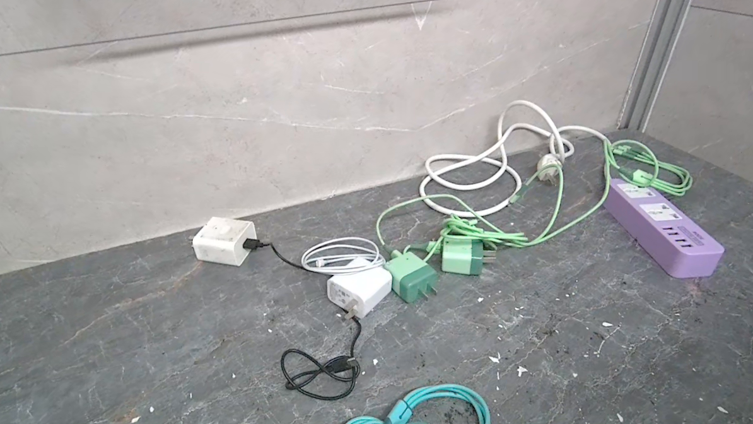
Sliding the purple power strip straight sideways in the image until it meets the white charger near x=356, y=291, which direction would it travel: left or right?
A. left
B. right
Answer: A.
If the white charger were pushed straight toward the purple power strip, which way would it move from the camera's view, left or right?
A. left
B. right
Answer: B.
